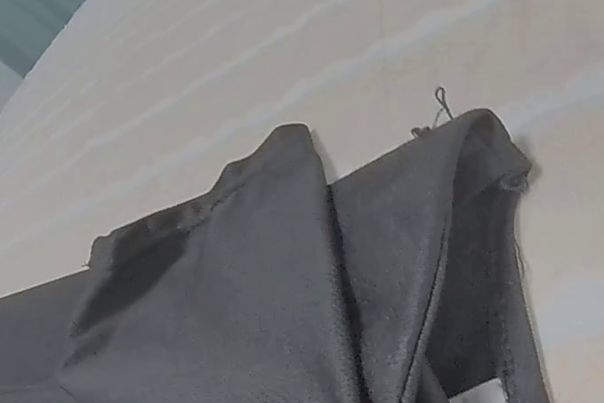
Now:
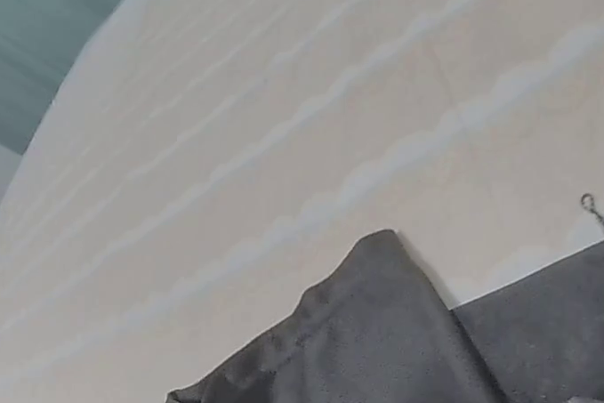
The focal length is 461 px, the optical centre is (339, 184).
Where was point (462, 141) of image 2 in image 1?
[378, 64]
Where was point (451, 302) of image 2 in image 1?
[331, 179]
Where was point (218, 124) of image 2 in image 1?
[200, 47]
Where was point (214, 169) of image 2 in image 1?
[187, 82]
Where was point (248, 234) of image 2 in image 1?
[199, 131]
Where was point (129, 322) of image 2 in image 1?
[88, 203]
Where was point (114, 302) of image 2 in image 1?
[80, 189]
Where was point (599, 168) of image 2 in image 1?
[473, 88]
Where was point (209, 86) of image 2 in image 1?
[202, 17]
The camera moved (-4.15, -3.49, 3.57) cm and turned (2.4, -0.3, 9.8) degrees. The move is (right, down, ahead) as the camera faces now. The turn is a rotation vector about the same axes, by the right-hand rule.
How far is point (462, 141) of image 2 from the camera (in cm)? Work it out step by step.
In image 1: (378, 64)
Lens distortion: small
Corrected for the turn = (378, 64) rotated by (-2.4, 0.3, -9.8) degrees = (361, 79)
Disparity in x = 361 - 462 = -101 px
Pixels from centre = 361 - 339 = 22 px
Depth = (focal length × move right - pixels from centre × move ahead) / disparity = (461 × (-4.15) - 22 × 3.57) / (-101) = (-1913.15 - 78.54) / (-101) = -1991.69 / (-101) = 19.7 cm
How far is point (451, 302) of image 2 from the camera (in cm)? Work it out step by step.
In image 1: (331, 179)
Lens distortion: small
Corrected for the turn = (331, 179) rotated by (-2.4, 0.3, -9.8) degrees = (334, 199)
Disparity in x = 334 - 451 = -117 px
Pixels from centre = 334 - 339 = -5 px
Depth = (focal length × move right - pixels from centre × move ahead) / disparity = (461 × (-4.15) - (-5) × 3.57) / (-117) = (-1913.15 - (-17.85)) / (-117) = -1895.3 / (-117) = 16.2 cm
